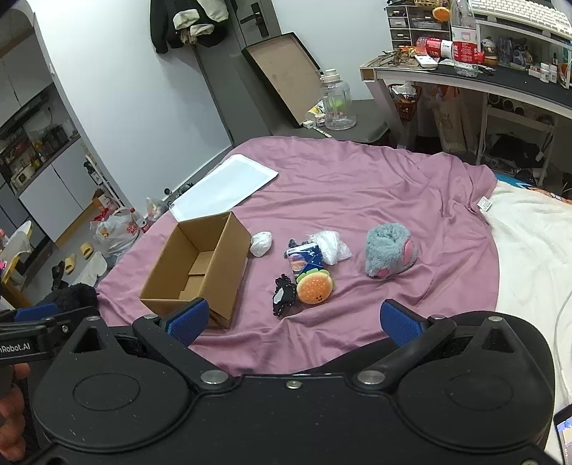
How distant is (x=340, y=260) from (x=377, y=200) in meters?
0.164

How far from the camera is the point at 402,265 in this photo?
1.298 feet

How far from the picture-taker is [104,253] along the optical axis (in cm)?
153.5

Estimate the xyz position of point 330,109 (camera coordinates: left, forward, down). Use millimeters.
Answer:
(-128, 859, -446)

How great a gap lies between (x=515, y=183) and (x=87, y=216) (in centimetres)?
301.0

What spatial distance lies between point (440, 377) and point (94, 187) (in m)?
2.887

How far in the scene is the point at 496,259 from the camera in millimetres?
365

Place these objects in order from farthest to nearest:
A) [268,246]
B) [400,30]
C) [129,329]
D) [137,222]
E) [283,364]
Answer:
[137,222]
[400,30]
[268,246]
[283,364]
[129,329]

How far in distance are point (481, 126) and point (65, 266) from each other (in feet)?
8.804

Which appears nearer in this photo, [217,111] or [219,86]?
[219,86]

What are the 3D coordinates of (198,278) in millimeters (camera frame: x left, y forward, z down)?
(198, 531, 88)

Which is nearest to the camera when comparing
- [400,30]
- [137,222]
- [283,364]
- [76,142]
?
[283,364]

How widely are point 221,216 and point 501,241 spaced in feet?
1.759

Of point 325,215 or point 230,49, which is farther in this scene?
point 230,49

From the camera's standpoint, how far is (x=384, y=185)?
574 millimetres

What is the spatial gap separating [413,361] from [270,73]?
3.661 feet

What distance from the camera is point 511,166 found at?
2.359 feet

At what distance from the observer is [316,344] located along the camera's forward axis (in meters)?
0.374

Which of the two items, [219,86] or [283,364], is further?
[219,86]

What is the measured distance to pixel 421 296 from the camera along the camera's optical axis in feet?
1.197

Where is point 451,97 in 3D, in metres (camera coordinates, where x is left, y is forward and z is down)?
(-0.538, 0.704, -0.473)

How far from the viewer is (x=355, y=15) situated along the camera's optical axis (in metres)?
0.797

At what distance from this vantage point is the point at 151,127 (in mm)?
1406
